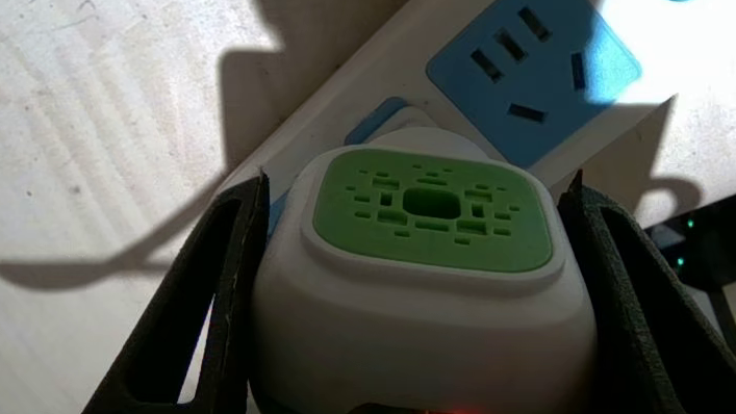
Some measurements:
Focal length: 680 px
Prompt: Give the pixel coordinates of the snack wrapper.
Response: Snack wrapper not found

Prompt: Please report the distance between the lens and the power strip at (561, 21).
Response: About 13.9 centimeters

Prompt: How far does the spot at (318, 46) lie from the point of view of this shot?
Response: About 17.8 centimeters

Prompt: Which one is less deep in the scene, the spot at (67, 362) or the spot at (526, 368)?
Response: The spot at (526, 368)

